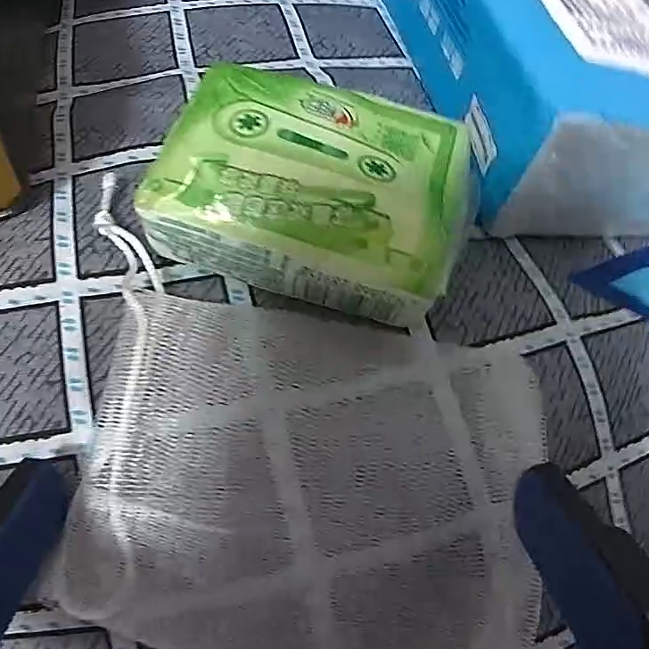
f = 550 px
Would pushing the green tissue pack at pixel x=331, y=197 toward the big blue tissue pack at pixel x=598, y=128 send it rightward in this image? yes
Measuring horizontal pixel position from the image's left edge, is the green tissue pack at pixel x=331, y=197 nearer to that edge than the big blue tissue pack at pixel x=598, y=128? yes
